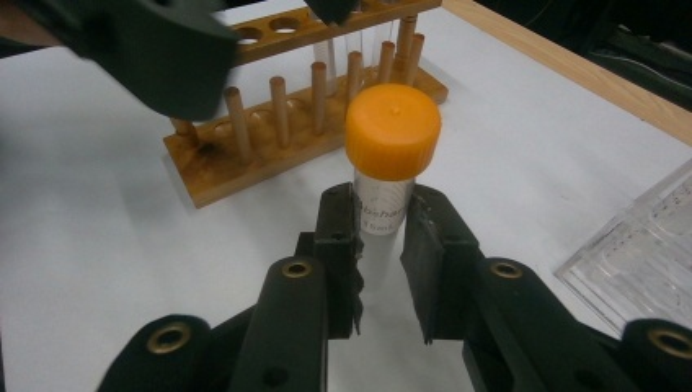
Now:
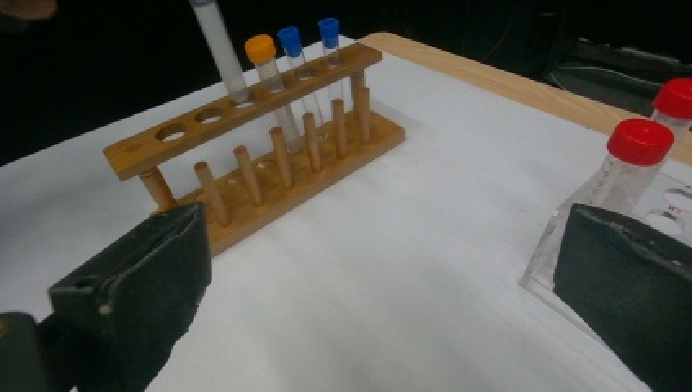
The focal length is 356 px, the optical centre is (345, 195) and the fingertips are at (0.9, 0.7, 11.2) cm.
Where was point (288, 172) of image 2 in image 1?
[322, 115]
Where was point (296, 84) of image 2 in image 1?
[346, 16]
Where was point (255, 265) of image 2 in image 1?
[273, 211]
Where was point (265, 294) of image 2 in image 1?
[281, 244]
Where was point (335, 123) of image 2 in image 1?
[380, 69]
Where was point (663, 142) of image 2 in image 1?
out of view
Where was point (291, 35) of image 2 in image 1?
out of view
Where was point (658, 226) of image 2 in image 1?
out of view
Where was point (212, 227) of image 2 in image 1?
[232, 163]
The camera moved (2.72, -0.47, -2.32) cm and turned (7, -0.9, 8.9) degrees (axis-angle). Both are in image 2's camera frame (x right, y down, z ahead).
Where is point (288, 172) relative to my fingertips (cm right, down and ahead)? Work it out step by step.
Same point in image 1: (322, 115)
Lens distortion: small
With the camera's turn undone = (322, 115) rotated by (-7, 0.9, -8.9) degrees = (319, 164)
Shift in x = 319 - 288 = 31 px
Pixels from centre = 319 - 345 = -26 px
Depth = (focal length * move right - pixels from centre * move ahead) / shift = (356 * 2.72 - (-26) * (-2.32)) / 31 = (968.32 - 60.32) / 31 = 908 / 31 = 29.3 cm
Right of the camera = (x - centre x) * depth / focal length = (288 - 345) * 29.3 / 356 = -4.7 cm
Down from the camera = (y - centre y) * depth / focal length = (172 - 195) * 29.3 / 356 = -1.9 cm
Offset = (right, down, depth) - fingertips = (-4.7, -1.9, 29.3) - (0.9, 0.7, 11.2) = (-5.6, -2.6, 18.1) cm
Would closing now pinch that exact spot? no
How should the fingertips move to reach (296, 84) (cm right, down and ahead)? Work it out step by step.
Same point in image 1: (346, 16)
Lens distortion: small
With the camera's turn undone = (346, 16) rotated by (-7, 0.9, -8.9) degrees = (328, 69)
Shift in x = 328 - 296 = 32 px
Pixels from centre = 328 - 345 = -17 px
Depth = (focal length * move right - pixels from centre * move ahead) / shift = (356 * 2.72 - (-17) * (-2.32)) / 32 = (968.32 - 39.44) / 32 = 928.88 / 32 = 29.0 cm
Right of the camera = (x - centre x) * depth / focal length = (296 - 345) * 29.0 / 356 = -4.0 cm
Down from the camera = (y - centre y) * depth / focal length = (84 - 195) * 29.0 / 356 = -9.0 cm
Offset = (right, down, depth) - fingertips = (-4.0, -9.0, 29.0) - (0.9, 0.7, 11.2) = (-4.9, -9.7, 17.8) cm
Would closing now pinch that exact spot? no
